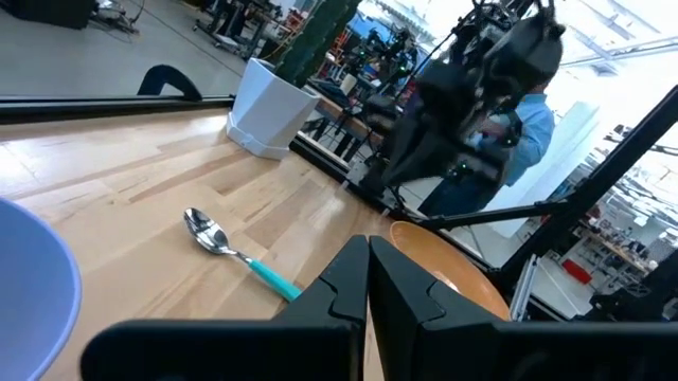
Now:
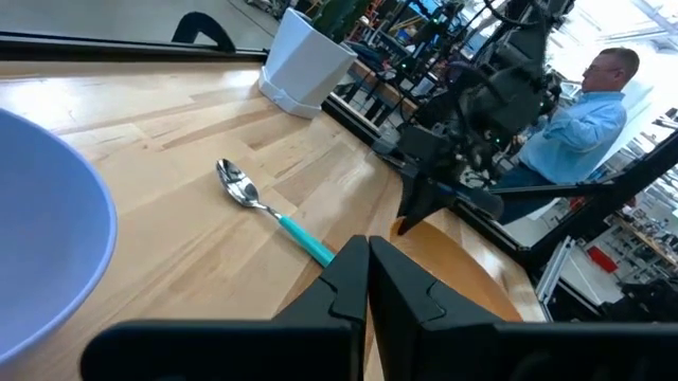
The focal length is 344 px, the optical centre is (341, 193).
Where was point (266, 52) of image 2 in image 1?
[233, 97]
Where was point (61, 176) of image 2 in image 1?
[24, 244]
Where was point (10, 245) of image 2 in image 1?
out of view
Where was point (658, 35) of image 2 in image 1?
[596, 61]
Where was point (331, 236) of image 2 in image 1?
[302, 276]
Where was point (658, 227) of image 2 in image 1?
[623, 235]
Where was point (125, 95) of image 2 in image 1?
[90, 152]
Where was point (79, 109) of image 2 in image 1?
[43, 169]
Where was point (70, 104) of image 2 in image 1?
[33, 165]
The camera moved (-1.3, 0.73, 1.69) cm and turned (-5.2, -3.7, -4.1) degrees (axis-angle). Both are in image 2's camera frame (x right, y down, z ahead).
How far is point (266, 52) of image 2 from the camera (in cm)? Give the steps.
Match in image 1: (233, 97)
Lens distortion: small
With the camera's turn undone = (233, 97) rotated by (5.2, 3.7, 4.1) degrees = (262, 58)
Disparity in y = 58 - 52 = 6 px, too small to triangulate
Estimated depth ~ 75.0 cm
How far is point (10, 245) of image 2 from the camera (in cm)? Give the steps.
Match in image 1: out of view, so can't triangulate
Estimated depth ~ 17.8 cm
